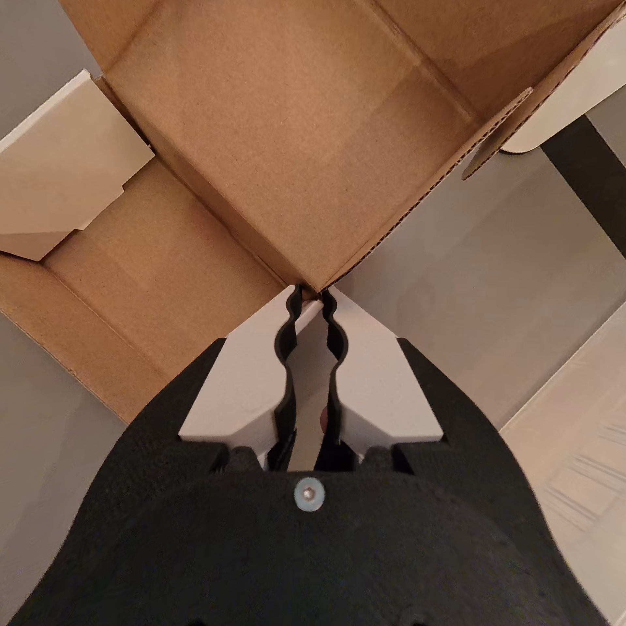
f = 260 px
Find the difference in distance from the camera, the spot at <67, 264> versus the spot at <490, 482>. approximately 4.5 in
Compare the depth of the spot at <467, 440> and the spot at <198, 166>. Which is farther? the spot at <198, 166>
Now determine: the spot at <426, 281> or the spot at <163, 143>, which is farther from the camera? the spot at <426, 281>
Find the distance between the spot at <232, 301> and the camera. approximately 6.9 in
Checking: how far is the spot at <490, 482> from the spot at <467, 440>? approximately 0.4 in
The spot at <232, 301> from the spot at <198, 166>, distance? approximately 3.2 in
